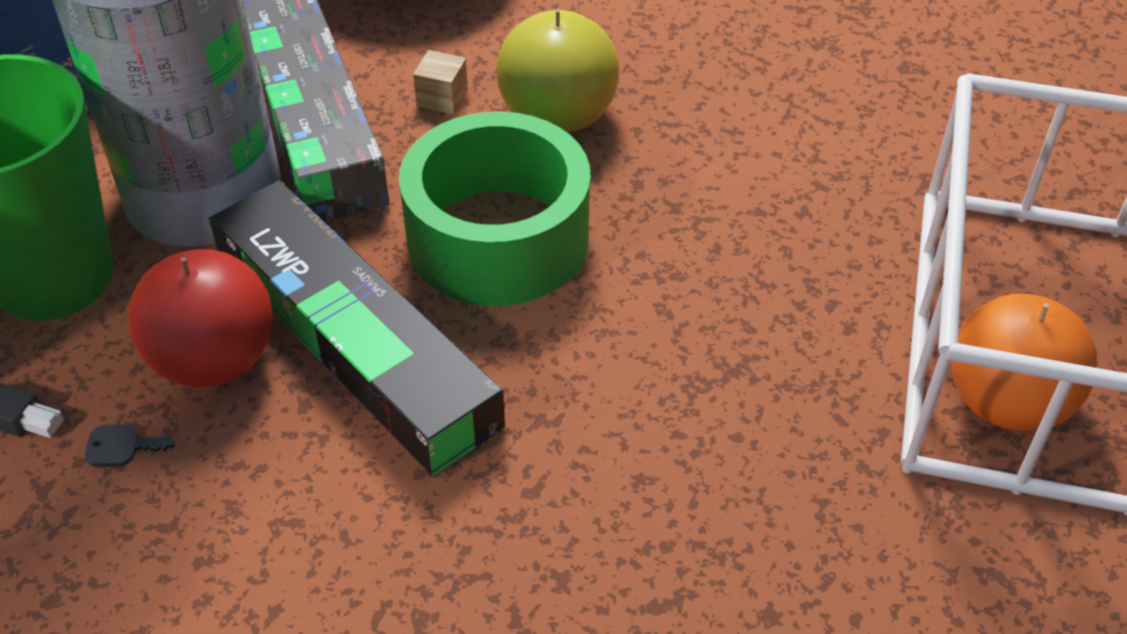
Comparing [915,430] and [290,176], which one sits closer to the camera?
[915,430]

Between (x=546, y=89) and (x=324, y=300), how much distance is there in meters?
0.181

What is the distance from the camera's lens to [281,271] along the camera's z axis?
0.668m

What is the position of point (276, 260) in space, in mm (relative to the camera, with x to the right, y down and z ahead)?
(-146, -29, 673)

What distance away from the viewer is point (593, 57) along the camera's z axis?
741mm

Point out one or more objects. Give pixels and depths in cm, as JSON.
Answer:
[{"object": "box", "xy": [363, 328], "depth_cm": 64.3}, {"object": "key", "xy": [120, 445], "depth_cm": 63.0}]

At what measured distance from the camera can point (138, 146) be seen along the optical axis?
0.670 meters

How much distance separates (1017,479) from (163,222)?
45.2cm

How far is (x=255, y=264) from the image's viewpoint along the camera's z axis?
0.672 meters

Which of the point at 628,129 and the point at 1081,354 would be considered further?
the point at 628,129

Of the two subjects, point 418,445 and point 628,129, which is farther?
point 628,129

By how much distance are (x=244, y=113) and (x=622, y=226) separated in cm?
21.0

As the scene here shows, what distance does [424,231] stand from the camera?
0.672 m

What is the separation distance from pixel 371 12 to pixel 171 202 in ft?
0.753

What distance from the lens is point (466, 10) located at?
0.864m

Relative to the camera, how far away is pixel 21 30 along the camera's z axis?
2.383ft

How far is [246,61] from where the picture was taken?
67.1cm

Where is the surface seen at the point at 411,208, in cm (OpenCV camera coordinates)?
(-7.7, -5.5, 67.3)
